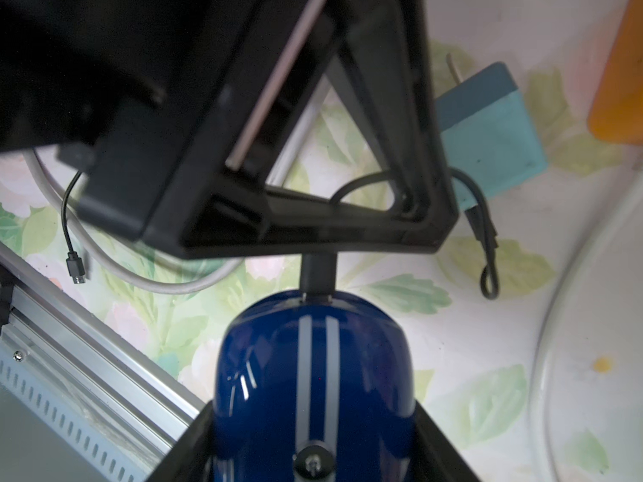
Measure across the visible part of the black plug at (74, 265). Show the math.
Actual size ≈ 2.5 cm
Edges: (71, 251), (79, 283)
Size in pixels = √((79 - 71)² + (283 - 251)²) = 33 px
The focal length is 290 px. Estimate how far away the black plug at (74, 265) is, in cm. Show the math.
Distance from the camera = focal length × actual size / size in pixels = 290 × 2.5 / 33 = 22.0 cm
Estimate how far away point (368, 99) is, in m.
0.07
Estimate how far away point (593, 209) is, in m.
0.13
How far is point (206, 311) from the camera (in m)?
0.20
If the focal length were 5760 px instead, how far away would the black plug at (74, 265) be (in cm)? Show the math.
Distance from the camera = focal length × actual size / size in pixels = 5760 × 2.5 / 33 = 436.4 cm
